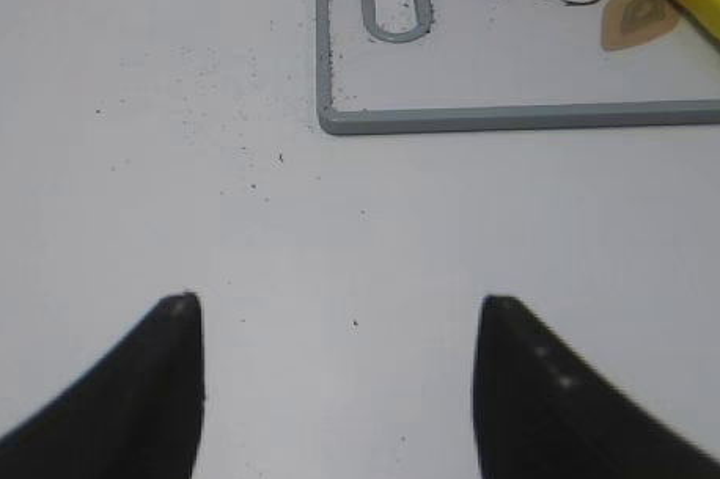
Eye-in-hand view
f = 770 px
- How far am I from the cutting board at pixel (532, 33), measured at the fingertips? Answer in a sentence.
- Distance is 35.3 cm.
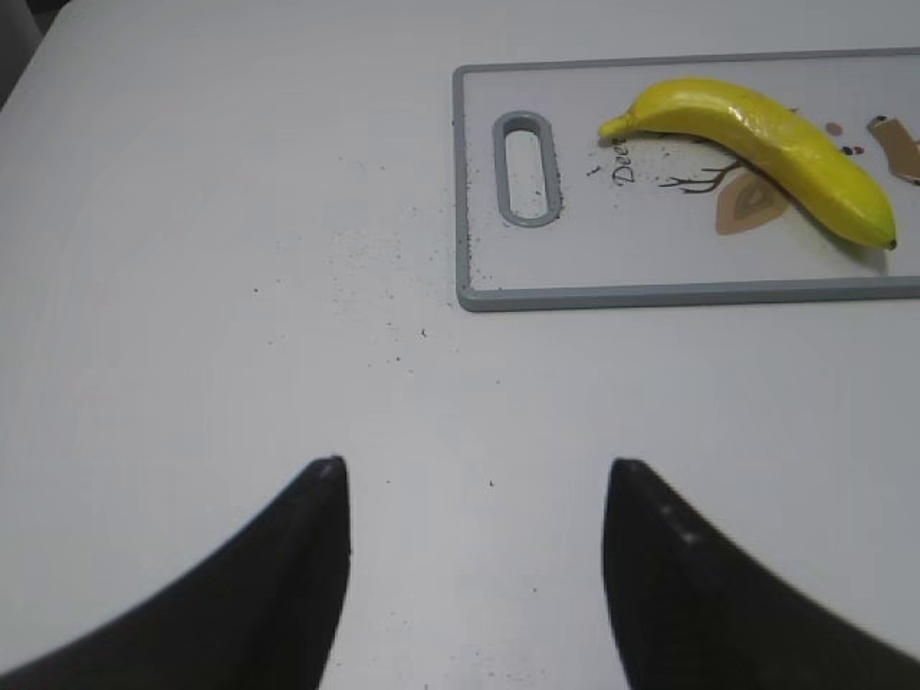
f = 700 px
- How far am I from the banana, measured at the fingertips? Answer in a sentence.
- Distance is 40.3 cm.
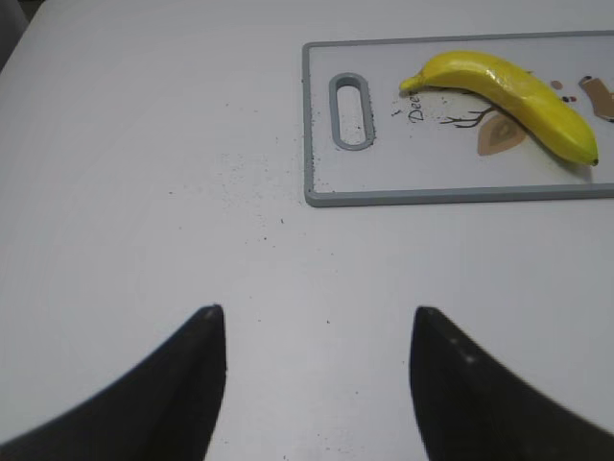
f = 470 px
- How far am I from the banana, measured at the fingertips? Answer in a sentence.
- Distance is 40.3 cm.
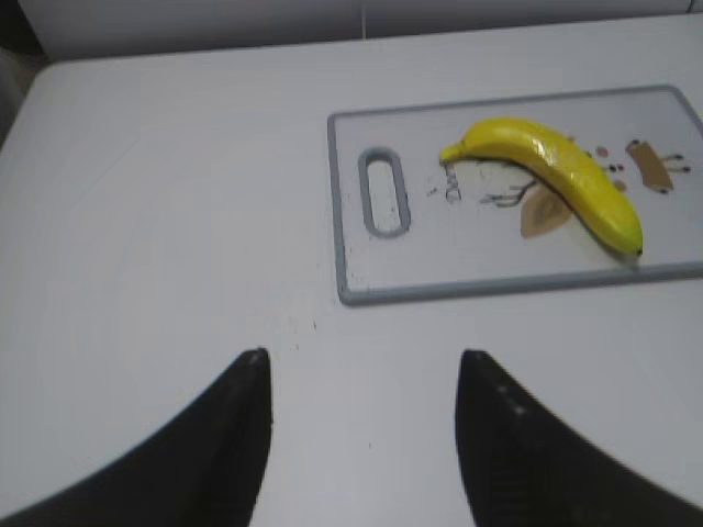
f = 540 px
- How far am I from the banana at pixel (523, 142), measured at the fingertips? Answer in a sentence.
- Distance is 40.7 cm.
